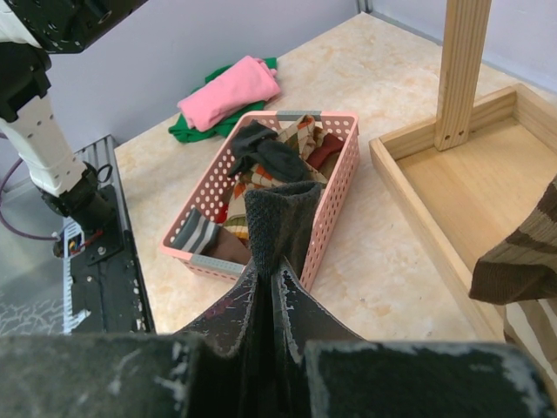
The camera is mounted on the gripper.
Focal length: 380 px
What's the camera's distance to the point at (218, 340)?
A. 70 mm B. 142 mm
A. 70 mm
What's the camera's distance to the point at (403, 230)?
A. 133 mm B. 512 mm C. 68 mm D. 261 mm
B. 512 mm
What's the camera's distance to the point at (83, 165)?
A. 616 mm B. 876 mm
A. 616 mm
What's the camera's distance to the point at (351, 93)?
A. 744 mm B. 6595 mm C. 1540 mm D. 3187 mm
A. 744 mm
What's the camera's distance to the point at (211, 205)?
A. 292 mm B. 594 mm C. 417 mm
B. 594 mm
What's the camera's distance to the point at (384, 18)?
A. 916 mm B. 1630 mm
A. 916 mm
